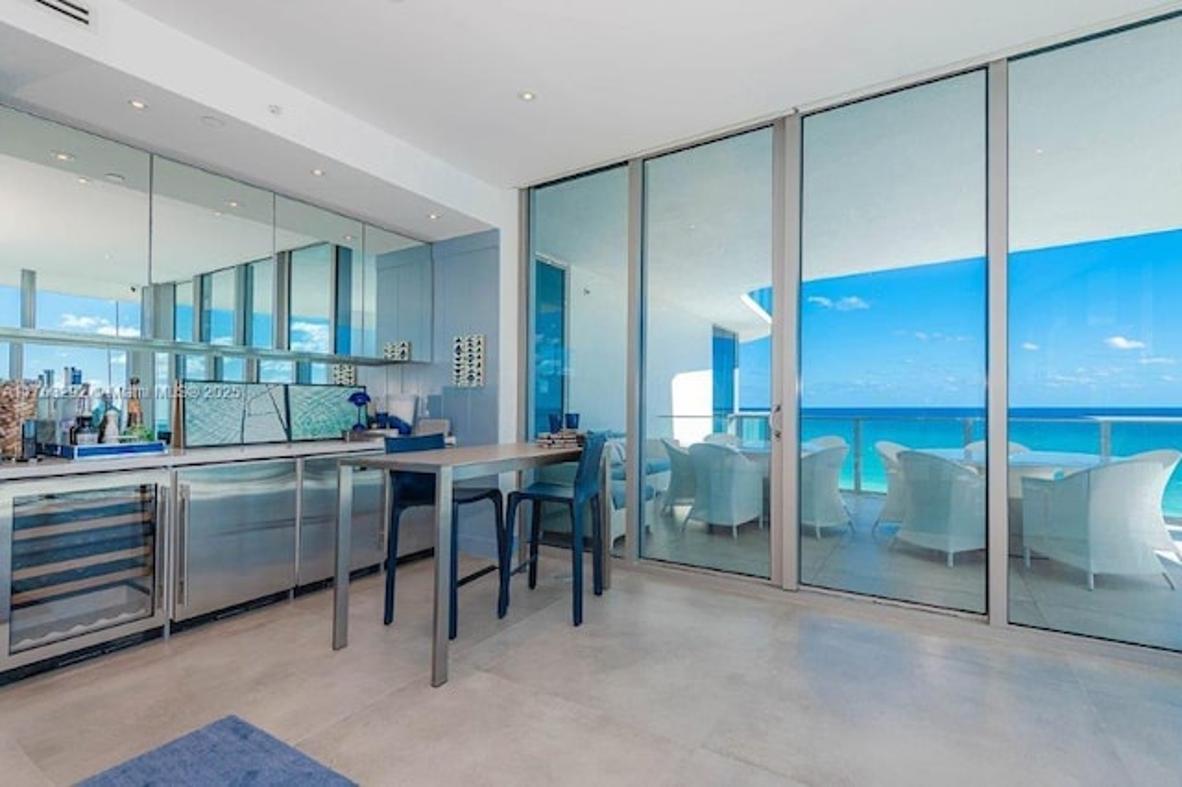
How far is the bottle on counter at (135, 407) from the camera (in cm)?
308.6
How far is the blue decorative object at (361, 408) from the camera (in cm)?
416.6
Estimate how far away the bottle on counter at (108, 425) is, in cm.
285.5
